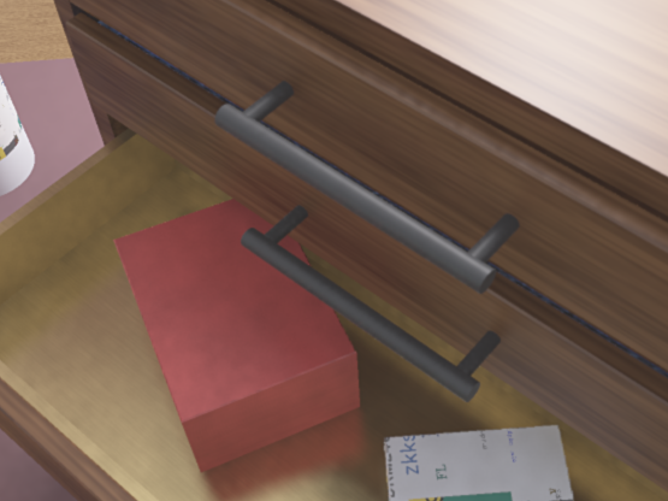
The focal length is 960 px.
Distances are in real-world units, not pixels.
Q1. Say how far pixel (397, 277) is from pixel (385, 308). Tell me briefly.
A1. 0.126 m

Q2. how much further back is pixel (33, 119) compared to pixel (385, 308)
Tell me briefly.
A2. Roughly 0.397 m farther from the camera.

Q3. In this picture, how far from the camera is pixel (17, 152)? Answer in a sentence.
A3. I'd say 0.921 m.

